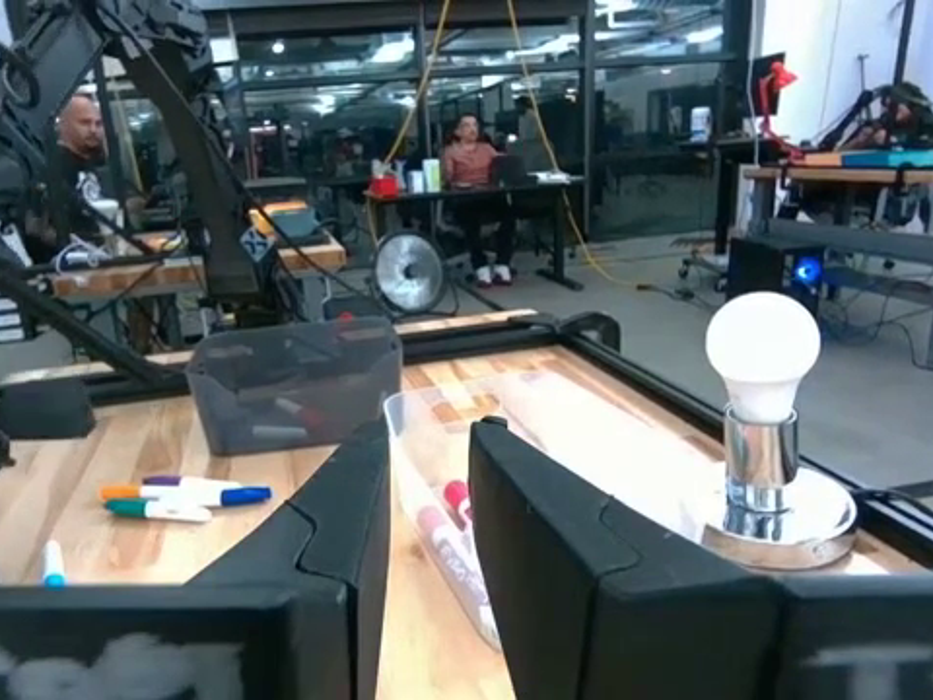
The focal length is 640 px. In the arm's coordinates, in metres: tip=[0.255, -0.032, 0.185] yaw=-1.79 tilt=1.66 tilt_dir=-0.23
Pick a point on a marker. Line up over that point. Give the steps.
Marker: pixel (177, 512)
Going straight down, the gripper lands: below the picture
Error right in the picture ≈ -0.188 m
Error up in the picture ≈ 0.327 m
Picture right, in the arm's axes = (cos(yaw), sin(yaw)) = (cos(-1.79), sin(-1.79)) = (-0.217, -0.976)
Picture up, in the arm's axes = (-sin(yaw), cos(yaw)) = (0.976, -0.217)
Move = error right * picture right + error up * picture up = -0.188 * (-0.217, -0.976) + 0.327 * (0.976, -0.217) = (0.360, 0.113) m
New position = tip + move = (0.255, -0.032) + (0.360, 0.113) = (0.615, 0.081) m
Distance to move = sqrt(0.360^2 + 0.113^2) = 0.377 m
Lined up before the move (within 0.02 m)? 0.377 >= 0.02, so no
